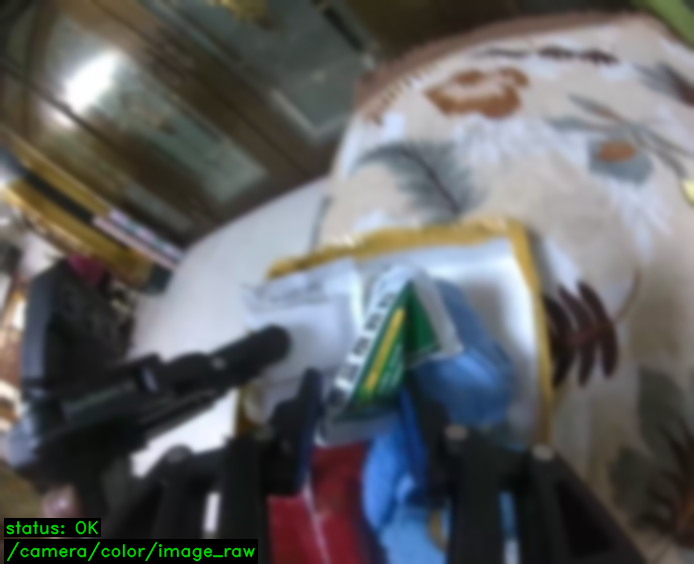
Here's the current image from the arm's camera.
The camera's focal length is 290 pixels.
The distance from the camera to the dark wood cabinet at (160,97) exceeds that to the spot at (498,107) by 707 mm.
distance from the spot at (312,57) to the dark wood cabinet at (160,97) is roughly 737 mm
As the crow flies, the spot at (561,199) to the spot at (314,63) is 984 mm.
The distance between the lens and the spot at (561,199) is 147 mm.
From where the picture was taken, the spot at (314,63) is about 800 mm away.
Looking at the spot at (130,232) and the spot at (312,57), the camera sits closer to the spot at (312,57).
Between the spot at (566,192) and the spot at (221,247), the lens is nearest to the spot at (566,192).
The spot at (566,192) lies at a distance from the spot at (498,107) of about 141 mm.
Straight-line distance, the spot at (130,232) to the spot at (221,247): 996 mm.
